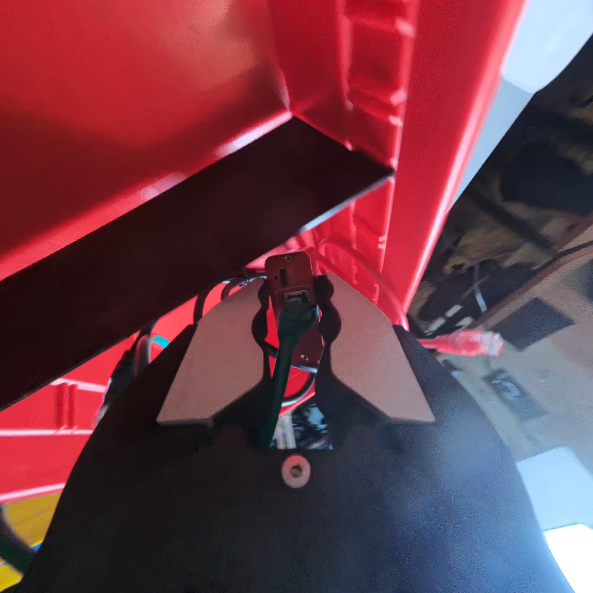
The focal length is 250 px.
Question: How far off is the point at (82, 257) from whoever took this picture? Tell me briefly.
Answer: Around 12.2 cm.

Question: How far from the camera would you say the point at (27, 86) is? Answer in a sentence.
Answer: It's 9.2 cm away.

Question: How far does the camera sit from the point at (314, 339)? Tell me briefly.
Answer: Approximately 13.4 cm.

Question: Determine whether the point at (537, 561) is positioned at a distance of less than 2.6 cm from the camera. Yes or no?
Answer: No.

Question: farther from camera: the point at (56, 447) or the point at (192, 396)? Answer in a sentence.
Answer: It's the point at (56, 447).

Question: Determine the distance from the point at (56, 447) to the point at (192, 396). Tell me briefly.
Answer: Close to 12.8 cm.

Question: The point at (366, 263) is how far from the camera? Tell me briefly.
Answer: Maybe 16.1 cm.

